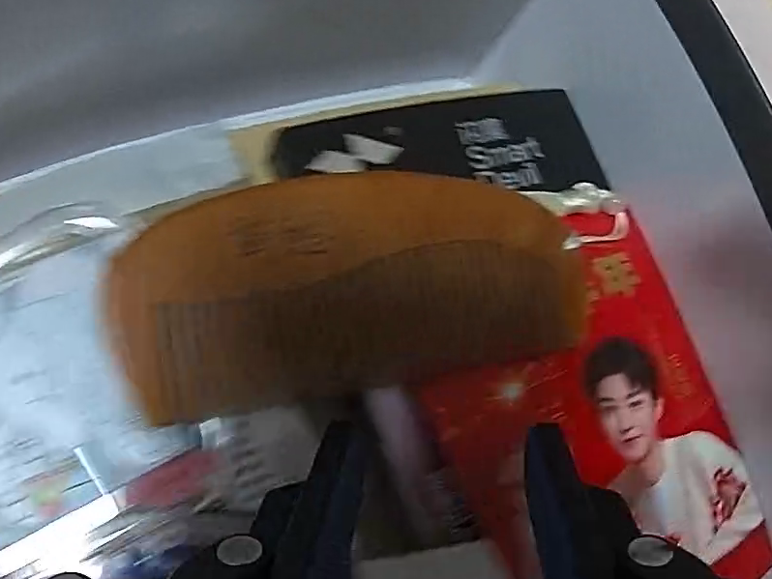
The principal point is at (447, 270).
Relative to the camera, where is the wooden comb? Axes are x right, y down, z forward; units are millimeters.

-23, 0, 127

